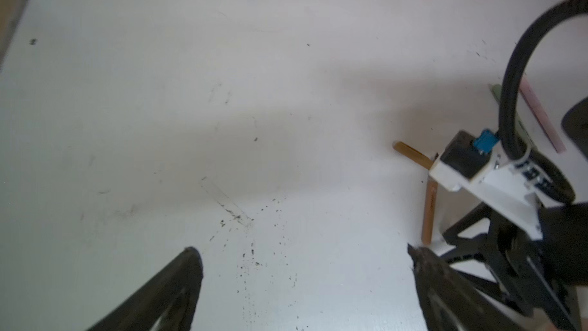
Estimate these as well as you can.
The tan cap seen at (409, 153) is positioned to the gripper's right.
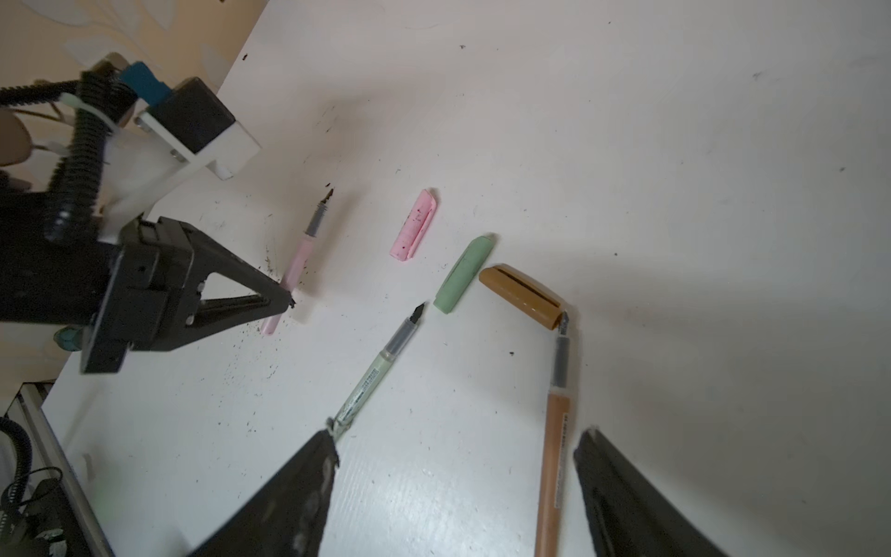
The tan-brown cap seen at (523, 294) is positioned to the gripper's right.
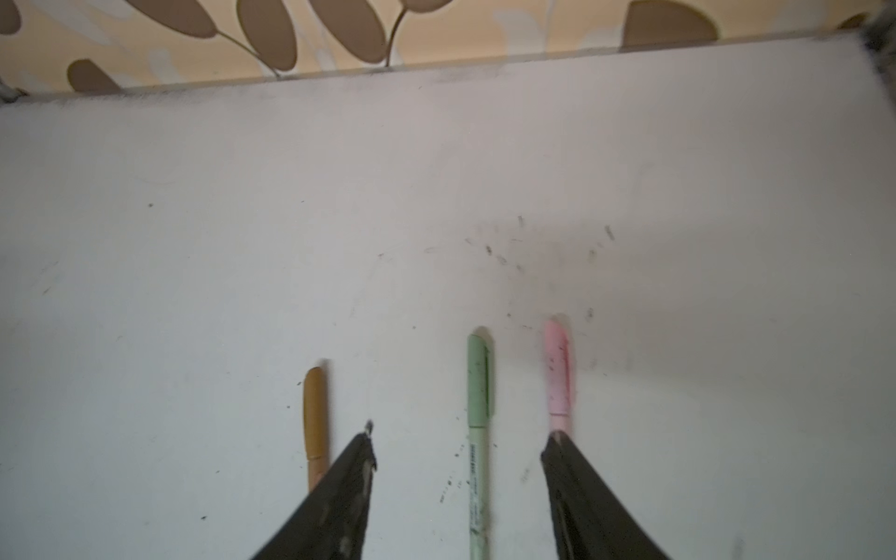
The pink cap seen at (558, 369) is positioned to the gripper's right.
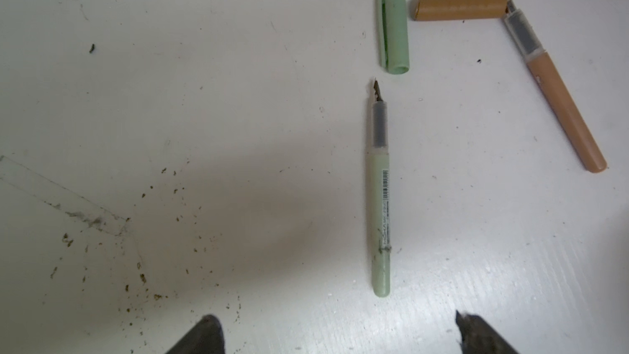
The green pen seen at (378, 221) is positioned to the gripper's right.
